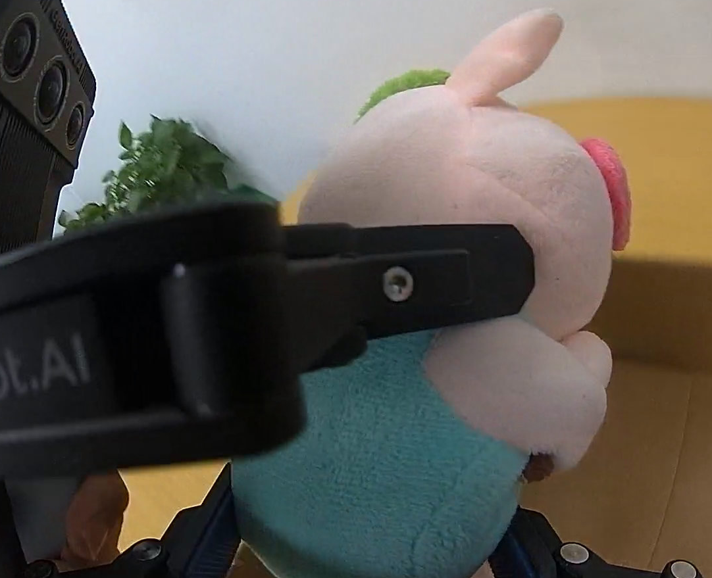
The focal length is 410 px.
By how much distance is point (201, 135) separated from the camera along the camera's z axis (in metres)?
1.034

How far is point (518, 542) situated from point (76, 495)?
0.112 metres

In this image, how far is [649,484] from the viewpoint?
14.8cm

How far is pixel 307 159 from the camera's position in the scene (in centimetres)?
94.5

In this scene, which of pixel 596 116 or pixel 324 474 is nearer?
pixel 324 474

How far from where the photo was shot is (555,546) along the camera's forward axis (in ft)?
0.233

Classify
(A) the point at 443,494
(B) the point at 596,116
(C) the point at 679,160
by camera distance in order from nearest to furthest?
(A) the point at 443,494
(C) the point at 679,160
(B) the point at 596,116

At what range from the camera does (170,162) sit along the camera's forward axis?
91.1cm

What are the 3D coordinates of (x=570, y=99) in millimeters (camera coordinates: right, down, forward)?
(325, -312, 518)

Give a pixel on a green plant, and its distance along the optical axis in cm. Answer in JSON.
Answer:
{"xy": [162, 170], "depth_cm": 92.1}

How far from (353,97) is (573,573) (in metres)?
0.830

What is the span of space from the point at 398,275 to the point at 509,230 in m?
0.029

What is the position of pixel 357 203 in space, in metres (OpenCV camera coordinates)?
(0.000, -0.019, 0.090)

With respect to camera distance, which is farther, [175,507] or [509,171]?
[175,507]

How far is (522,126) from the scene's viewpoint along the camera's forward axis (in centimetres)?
8.8

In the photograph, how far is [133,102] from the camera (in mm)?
1027

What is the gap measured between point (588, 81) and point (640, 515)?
0.610 m

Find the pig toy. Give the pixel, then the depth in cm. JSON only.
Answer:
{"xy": [392, 466], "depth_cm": 7.7}

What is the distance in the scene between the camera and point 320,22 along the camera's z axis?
643mm
